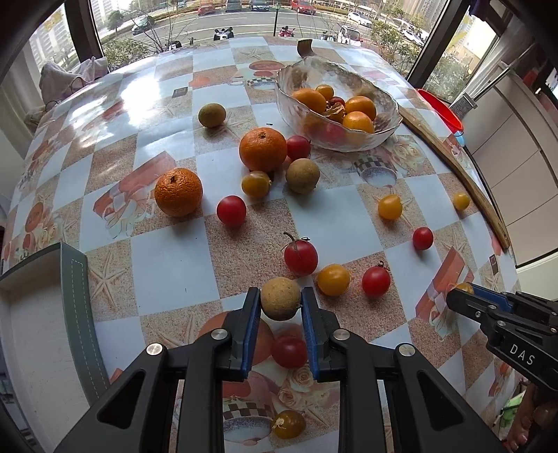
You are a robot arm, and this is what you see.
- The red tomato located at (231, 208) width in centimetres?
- Close to 2.1 centimetres.
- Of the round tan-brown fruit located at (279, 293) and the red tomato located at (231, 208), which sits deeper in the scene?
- My answer is the red tomato.
